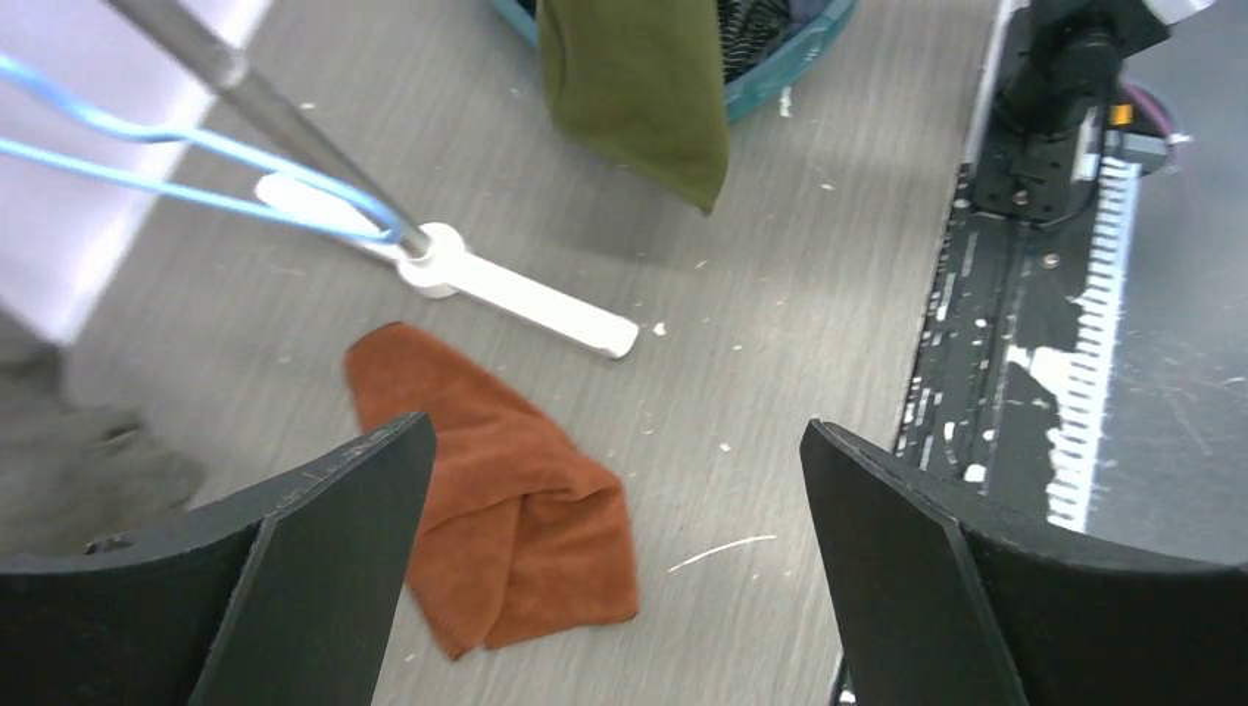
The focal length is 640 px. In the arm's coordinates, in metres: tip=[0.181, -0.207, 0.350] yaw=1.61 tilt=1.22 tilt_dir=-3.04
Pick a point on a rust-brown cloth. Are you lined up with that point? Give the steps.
Rust-brown cloth: pixel (521, 569)
Spot straight below the gripper: (687, 533)
Offset right in the image ~ -0.115 m
Offset up in the image ~ -0.027 m
Image right, in the arm's axes = (cos(yaw), sin(yaw)) = (cos(1.61), sin(1.61)) = (-0.039, 0.999)
Image up, in the arm's axes = (-sin(yaw), cos(yaw)) = (-0.999, -0.039)
Move = offset right * image right + offset up * image up = -0.115 * (-0.039, 0.999) + (-0.027) * (-0.999, -0.039) = (0.031, -0.114) m
Target = tip + move = (0.181, -0.207) + (0.031, -0.114) = (0.212, -0.321) m
Distance to move = sqrt(0.031**2 + (-0.114)**2) = 0.118 m
Lined up (within 0.02 m)? 0.118 >= 0.02, so no
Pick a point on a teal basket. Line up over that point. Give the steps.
Teal basket: pixel (755, 87)
Spot straight below the gripper: (687, 533)
Offset right in the image ~ 0.067 m
Offset up in the image ~ 0.318 m
Image right, in the arm's axes = (cos(yaw), sin(yaw)) = (cos(1.61), sin(1.61)) = (-0.039, 0.999)
Image up, in the arm's axes = (-sin(yaw), cos(yaw)) = (-0.999, -0.039)
Move = offset right * image right + offset up * image up = 0.067 * (-0.039, 0.999) + 0.318 * (-0.999, -0.039) = (-0.320, 0.055) m
Target = tip + move = (0.181, -0.207) + (-0.320, 0.055) = (-0.139, -0.152) m
Distance to move = sqrt((-0.320)**2 + 0.055**2) = 0.325 m
Lined up before moving (within 0.02 m)? 0.325 >= 0.02, so no
